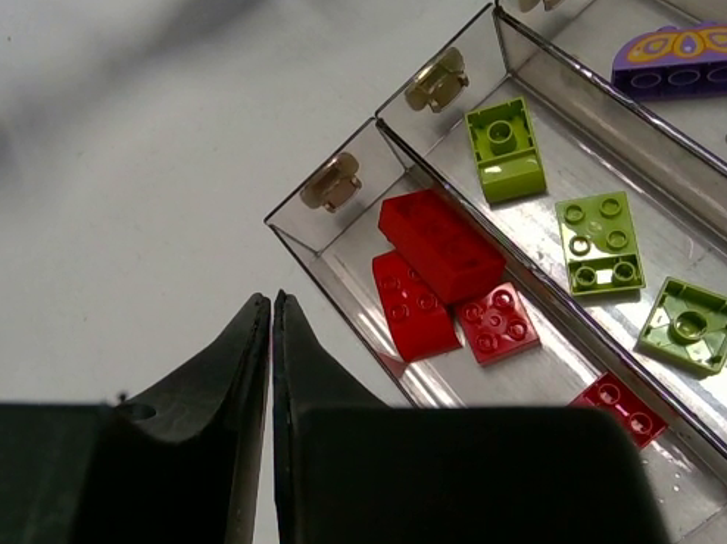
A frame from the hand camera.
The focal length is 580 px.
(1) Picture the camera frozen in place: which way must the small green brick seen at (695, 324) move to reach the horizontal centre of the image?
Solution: Left.
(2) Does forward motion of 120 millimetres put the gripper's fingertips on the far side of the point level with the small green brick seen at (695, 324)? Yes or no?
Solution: Yes.
